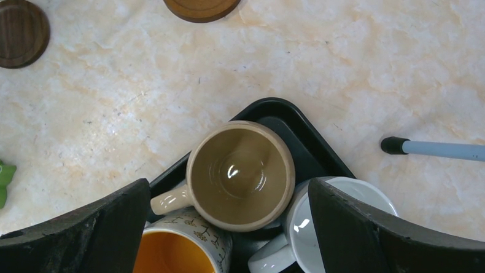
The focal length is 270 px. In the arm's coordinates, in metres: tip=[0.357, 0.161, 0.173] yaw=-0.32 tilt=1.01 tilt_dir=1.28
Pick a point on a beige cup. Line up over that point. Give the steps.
Beige cup: at (238, 187)
Where the gripper would land: (236, 186)
Error right in the image ≈ 0.002 m
Error up in the image ≈ -0.003 m
Image right, in the arm's axes = (cos(yaw), sin(yaw)) = (cos(-0.32), sin(-0.32)) = (0.949, -0.315)
Image up, in the arm's axes = (-sin(yaw), cos(yaw)) = (0.315, 0.949)
Move = error right · image right + error up · image up = 0.002 · (0.949, -0.315) + (-0.003) · (0.315, 0.949) = (0.001, -0.003) m
Goal = tip + move = (0.357, 0.161) + (0.001, -0.003) = (0.358, 0.158) m
Length of the move = √(0.001² + (-0.003)²) = 0.003 m
Lined up to begin with (within 0.02 m)? 0.003 < 0.02, so yes
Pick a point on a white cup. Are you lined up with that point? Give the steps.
White cup: at (292, 247)
Where the gripper would land: (236, 186)
Error right in the image ≈ 0.047 m
Error up in the image ≈ -0.049 m
Image right, in the arm's axes = (cos(yaw), sin(yaw)) = (cos(-0.32), sin(-0.32)) = (0.949, -0.315)
Image up, in the arm's axes = (-sin(yaw), cos(yaw)) = (0.315, 0.949)
Move = error right · image right + error up · image up = 0.047 · (0.949, -0.315) + (-0.049) · (0.315, 0.949) = (0.029, -0.061) m
Goal = tip + move = (0.357, 0.161) + (0.029, -0.061) = (0.386, 0.100) m
Length of the move = √(0.029² + (-0.061)²) = 0.068 m
Lined up (within 0.02 m)? 0.068 ≥ 0.02, so no
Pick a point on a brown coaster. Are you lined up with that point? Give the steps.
Brown coaster: at (14, 27)
Where the gripper would land: (236, 186)
Error right in the image ≈ -0.282 m
Error up in the image ≈ 0.196 m
Image right, in the arm's axes = (cos(yaw), sin(yaw)) = (cos(-0.32), sin(-0.32)) = (0.949, -0.315)
Image up, in the arm's axes = (-sin(yaw), cos(yaw)) = (0.315, 0.949)
Move = error right · image right + error up · image up = -0.282 · (0.949, -0.315) + 0.196 · (0.315, 0.949) = (-0.206, 0.275) m
Goal = tip + move = (0.357, 0.161) + (-0.206, 0.275) = (0.151, 0.436) m
Length of the move = √((-0.206)² + 0.275²) = 0.344 m
Lined up (within 0.02 m)? 0.344 ≥ 0.02, so no
